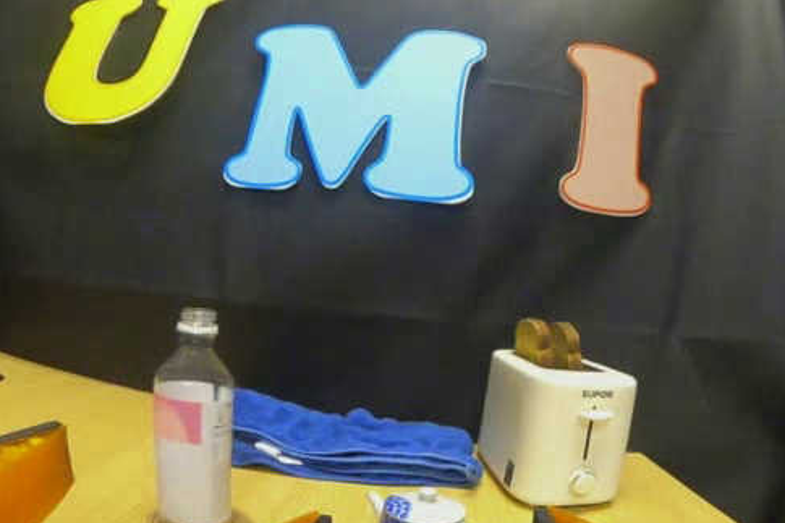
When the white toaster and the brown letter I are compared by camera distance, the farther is the brown letter I.
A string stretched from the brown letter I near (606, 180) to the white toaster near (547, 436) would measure 46 centimetres.
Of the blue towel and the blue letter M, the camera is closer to the blue towel.
